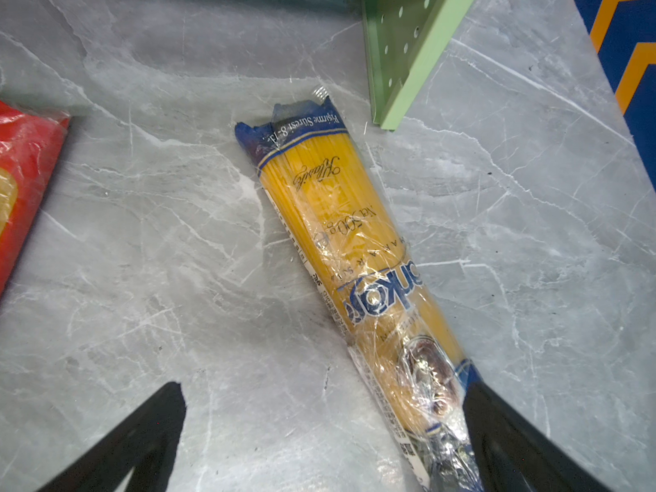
Hey, which is nearer the camera, the spot at (332,311) or the spot at (504,36)?
The spot at (332,311), it seems.
The spot at (42,109) to the spot at (582,300), how far, in inches?
Around 16.7 inches, point to point.
What distance is the spot at (258,92) from the camera at, in inches?
8.4 inches or so.
Who is nearer to the camera, the spot at (582,300) or the spot at (42,109)?
The spot at (42,109) is nearer.
How far is the spot at (651,127) from where the picture was taken, in inches?
Approximately 12.2 inches.
Measure the straight-line distance from the spot at (332,311) to the spot at (504,36). Answer in inches.
Best guess: 12.2 inches.
How far back from the lens is the spot at (136,91), in inches?
The camera is 7.8 inches from the spot at (136,91).
